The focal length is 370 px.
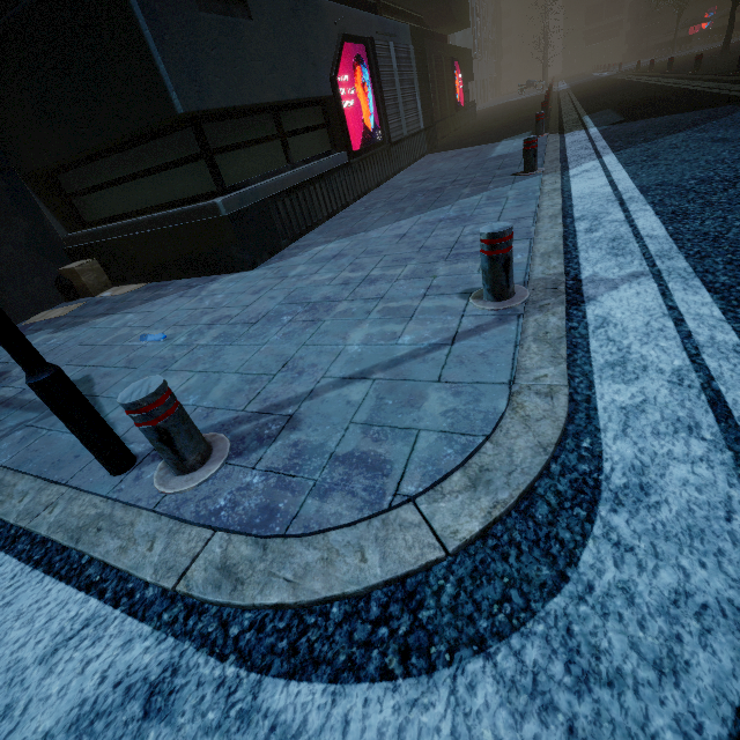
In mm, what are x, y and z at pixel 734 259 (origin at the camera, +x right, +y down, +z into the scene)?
(2679, -811, 2717)

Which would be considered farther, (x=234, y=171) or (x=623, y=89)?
(x=623, y=89)

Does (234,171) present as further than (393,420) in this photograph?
Yes

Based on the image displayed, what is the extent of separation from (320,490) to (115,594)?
40.1 inches

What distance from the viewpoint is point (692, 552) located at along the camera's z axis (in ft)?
4.12

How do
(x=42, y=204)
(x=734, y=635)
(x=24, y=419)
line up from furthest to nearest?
(x=42, y=204), (x=24, y=419), (x=734, y=635)

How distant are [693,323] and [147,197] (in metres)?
7.31

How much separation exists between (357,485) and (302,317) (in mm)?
2207

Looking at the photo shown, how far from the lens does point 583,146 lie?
7.74 m

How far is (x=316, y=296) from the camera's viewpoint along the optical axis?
3.98 metres

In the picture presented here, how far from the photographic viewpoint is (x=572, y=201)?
4.88m

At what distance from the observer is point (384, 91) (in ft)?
31.6

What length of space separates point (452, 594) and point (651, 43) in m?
66.4

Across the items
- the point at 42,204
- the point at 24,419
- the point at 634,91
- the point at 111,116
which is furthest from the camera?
the point at 634,91

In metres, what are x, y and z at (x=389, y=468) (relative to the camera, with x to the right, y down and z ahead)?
(0.09, 0.48, 1.80)

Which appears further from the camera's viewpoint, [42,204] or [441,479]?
[42,204]

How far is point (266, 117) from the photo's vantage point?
629cm

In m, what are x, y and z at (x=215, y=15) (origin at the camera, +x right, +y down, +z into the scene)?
(-2.03, -4.67, 4.87)

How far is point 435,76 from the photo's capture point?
1532 cm

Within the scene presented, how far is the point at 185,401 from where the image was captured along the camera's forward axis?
279 centimetres

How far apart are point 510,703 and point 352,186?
8.79 m

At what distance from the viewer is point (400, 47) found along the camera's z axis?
414 inches

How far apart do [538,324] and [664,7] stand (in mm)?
65767
